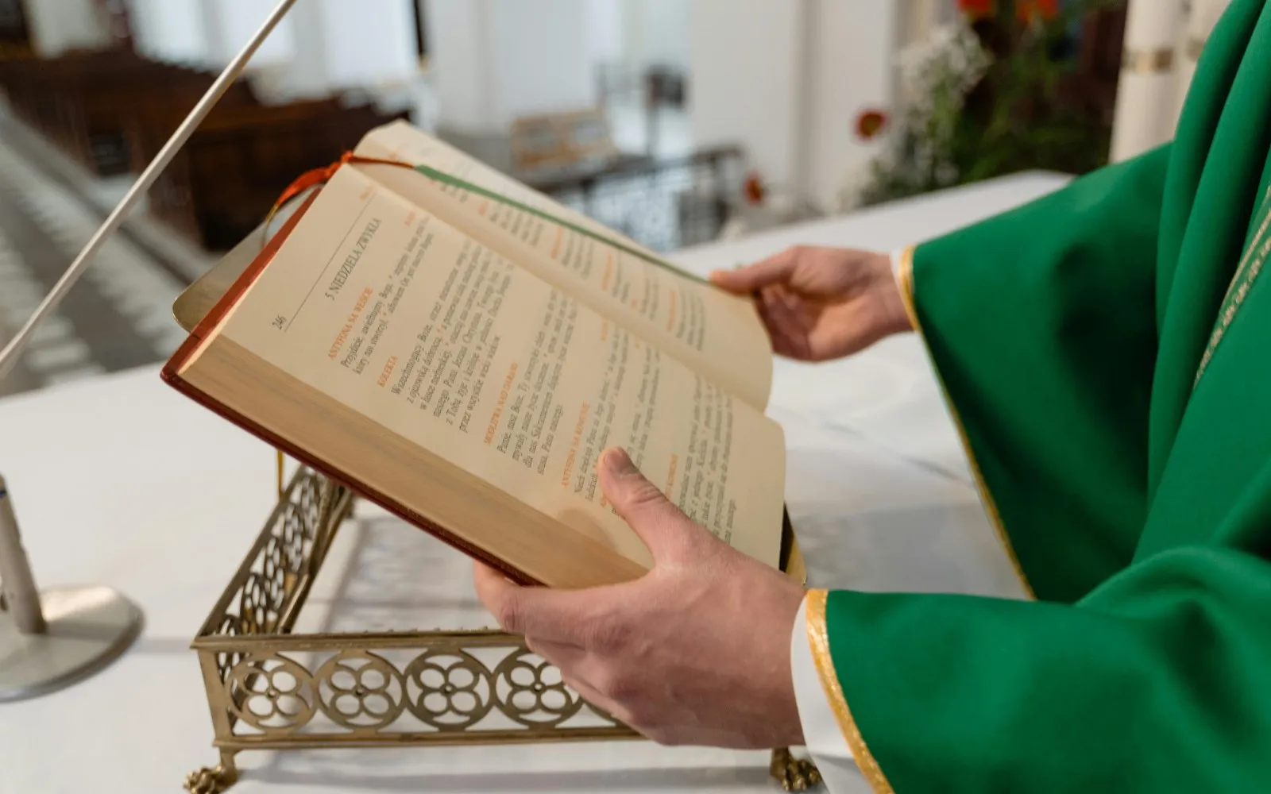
<question>Checking: how far is the book page at x=502, y=370 from my camera right now? Answer in cm.</question>
<answer>69.6cm.</answer>
<question>Tell me which of the open book at x=493, y=368 and the green ribbon bookmark at x=557, y=221 is more distant from the lens.</question>
<answer>The green ribbon bookmark.</answer>
<question>From the camera, how far is the spot at x=1237, y=382? Answer in cm.</question>
<answer>66.2cm.</answer>
<question>Range to the spot at x=395, y=471? Answer in cm.</question>
<answer>63.8cm.</answer>
<question>In the actual world, the spot at x=441, y=469 is how far from the open book at x=493, y=368? Answer in cm.</question>
<answer>7.1cm.</answer>
